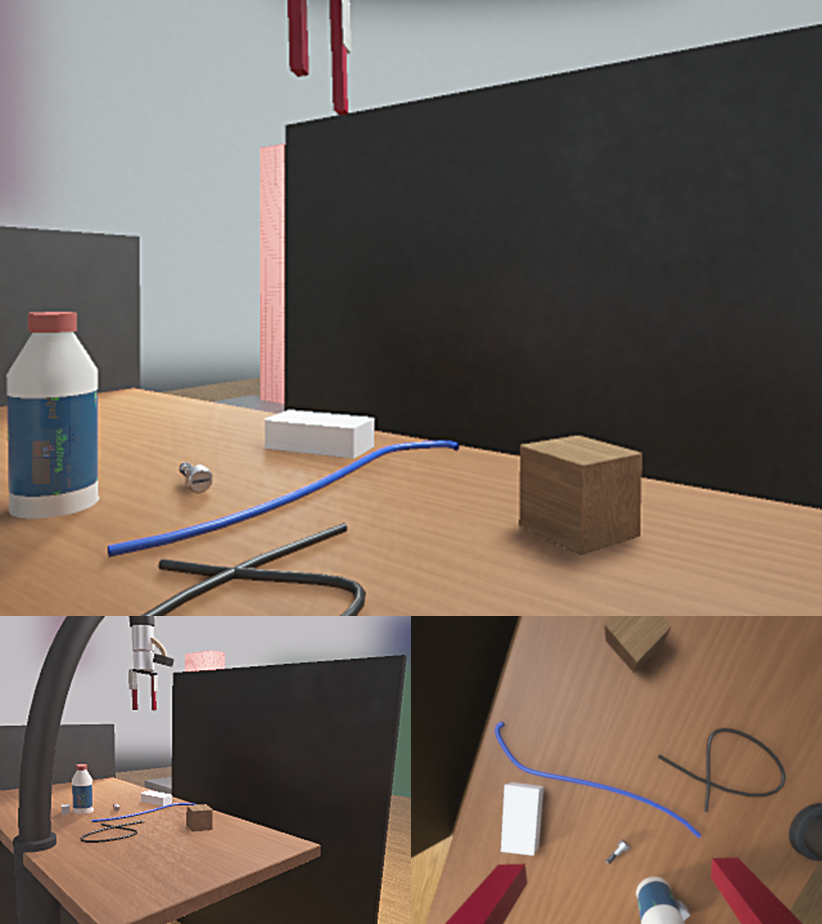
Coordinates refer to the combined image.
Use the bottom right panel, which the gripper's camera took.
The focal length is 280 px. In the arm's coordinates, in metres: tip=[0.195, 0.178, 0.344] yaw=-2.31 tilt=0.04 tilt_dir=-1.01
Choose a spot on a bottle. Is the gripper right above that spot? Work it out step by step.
Bottle: at (661, 919)
Where the gripper would land: (615, 782)
Offset right in the picture ≈ 0.053 m
Offset up in the picture ≈ -0.159 m
Picture right, in the arm's axes = (cos(yaw), sin(yaw)) = (cos(-2.31), sin(-2.31)) = (-0.674, -0.739)
Picture up, in the arm's axes = (-sin(yaw), cos(yaw)) = (0.739, -0.674)
Move = offset right · picture right + offset up · picture up = 0.053 · (-0.674, -0.739) + (-0.159) · (0.739, -0.674) = (-0.153, 0.068) m
Target = tip + move = (0.195, 0.178) + (-0.153, 0.068) = (0.042, 0.246) m
Distance to move = √((-0.153)² + 0.068²) = 0.167 m
Lined up (within 0.02 m)? 0.167 ≥ 0.02, so no
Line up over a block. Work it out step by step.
Block: at (522, 817)
Where the gripper would land: (615, 782)
Offset right in the picture ≈ -0.132 m
Offset up in the picture ≈ -0.043 m
Picture right, in the arm's axes = (cos(yaw), sin(yaw)) = (cos(-2.31), sin(-2.31)) = (-0.674, -0.739)
Picture up, in the arm's axes = (-sin(yaw), cos(yaw)) = (0.739, -0.674)
Move = offset right · picture right + offset up · picture up = -0.132 · (-0.674, -0.739) + (-0.043) · (0.739, -0.674) = (0.057, 0.127) m
Target = tip + move = (0.195, 0.178) + (0.057, 0.127) = (0.252, 0.305) m
Distance to move = √(0.057² + 0.127²) = 0.139 m
Lined up before moving (within 0.02 m)? 0.139 ≥ 0.02, so no
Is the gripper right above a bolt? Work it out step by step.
Bolt: at (618, 851)
Where the gripper would land: (615, 782)
Offset right in the picture ≈ 0.002 m
Offset up in the picture ≈ -0.103 m
Picture right, in the arm's axes = (cos(yaw), sin(yaw)) = (cos(-2.31), sin(-2.31)) = (-0.674, -0.739)
Picture up, in the arm's axes = (-sin(yaw), cos(yaw)) = (0.739, -0.674)
Move = offset right · picture right + offset up · picture up = 0.002 · (-0.674, -0.739) + (-0.103) · (0.739, -0.674) = (-0.077, 0.068) m
Target = tip + move = (0.195, 0.178) + (-0.077, 0.068) = (0.118, 0.246) m
Distance to move = √((-0.077)² + 0.068²) = 0.103 m
Lined up (within 0.02 m)? 0.103 ≥ 0.02, so no
